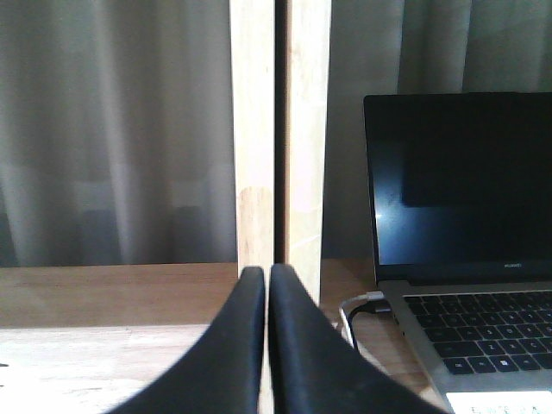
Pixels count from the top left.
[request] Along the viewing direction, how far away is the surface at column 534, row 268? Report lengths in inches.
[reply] ~19.4 inches
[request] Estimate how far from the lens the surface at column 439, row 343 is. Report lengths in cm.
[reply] ~37.5 centimetres
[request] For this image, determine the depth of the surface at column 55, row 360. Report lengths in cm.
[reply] ~38.8 centimetres
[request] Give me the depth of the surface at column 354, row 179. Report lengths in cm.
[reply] ~58.3 centimetres
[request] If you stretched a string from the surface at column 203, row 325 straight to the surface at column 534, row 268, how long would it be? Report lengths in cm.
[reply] ~37.6 centimetres
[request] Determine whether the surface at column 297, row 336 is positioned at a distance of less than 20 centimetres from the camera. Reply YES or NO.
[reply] YES
